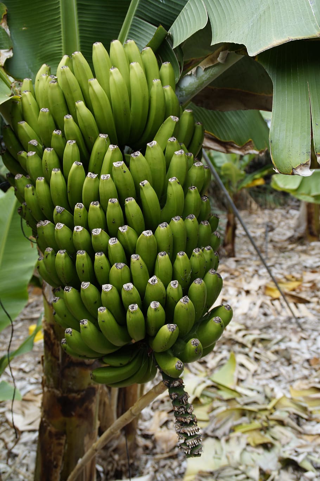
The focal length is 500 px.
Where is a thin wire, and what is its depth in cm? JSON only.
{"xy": [247, 232], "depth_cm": 247.9}
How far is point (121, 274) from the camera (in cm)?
149.2
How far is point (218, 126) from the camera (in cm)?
226.4
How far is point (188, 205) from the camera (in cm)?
161.0
